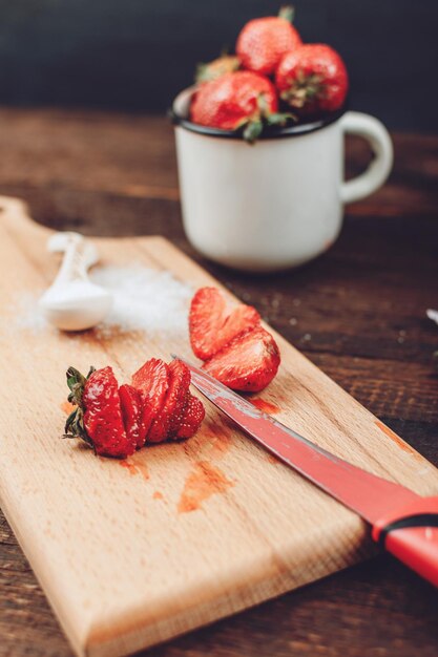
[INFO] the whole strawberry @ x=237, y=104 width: 0.033 m
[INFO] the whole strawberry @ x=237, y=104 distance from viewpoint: 0.595 m
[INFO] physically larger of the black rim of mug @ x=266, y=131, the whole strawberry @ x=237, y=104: the black rim of mug
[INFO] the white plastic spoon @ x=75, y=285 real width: 0.028 m
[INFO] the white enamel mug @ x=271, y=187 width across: 0.100 m
